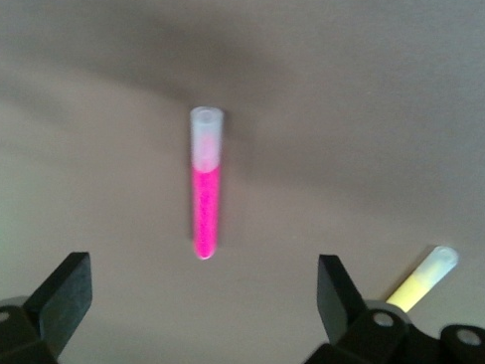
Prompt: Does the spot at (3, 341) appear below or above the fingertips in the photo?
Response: below

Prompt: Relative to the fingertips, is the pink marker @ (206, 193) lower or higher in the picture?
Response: higher

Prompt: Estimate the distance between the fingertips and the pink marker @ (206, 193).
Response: roughly 0.069 m

